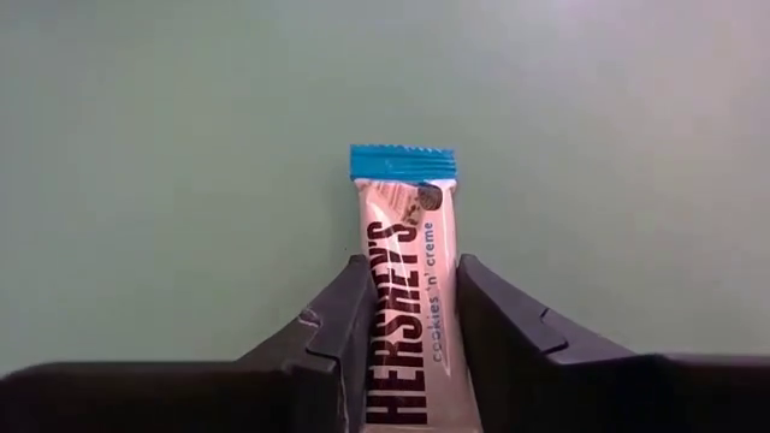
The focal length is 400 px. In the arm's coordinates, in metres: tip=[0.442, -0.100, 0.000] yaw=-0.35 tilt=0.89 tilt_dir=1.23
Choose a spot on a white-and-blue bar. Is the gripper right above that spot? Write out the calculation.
White-and-blue bar: pixel (409, 289)
Spot straight below the gripper: (421, 282)
Error right in the picture: about -0.004 m
Error up in the picture: about -0.006 m
Picture right, in the arm's axes = (cos(yaw), sin(yaw)) = (cos(-0.35), sin(-0.35)) = (0.939, -0.343)
Picture up, in the arm's axes = (-sin(yaw), cos(yaw)) = (0.343, 0.939)
Move = error right * picture right + error up * picture up = -0.004 * (0.939, -0.343) + (-0.006) * (0.343, 0.939) = (-0.006, -0.004) m
Target = tip + move = (0.442, -0.100) + (-0.006, -0.004) = (0.436, -0.104) m
Distance to move = sqrt((-0.006)^2 + (-0.004)^2) = 0.007 m
Lined up (within 0.02 m)? 0.007 < 0.02, so yes
